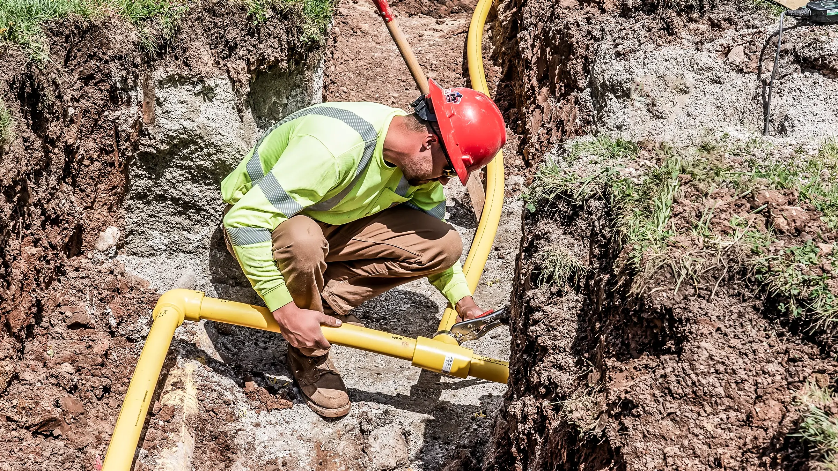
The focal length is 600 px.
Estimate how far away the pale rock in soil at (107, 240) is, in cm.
303.9
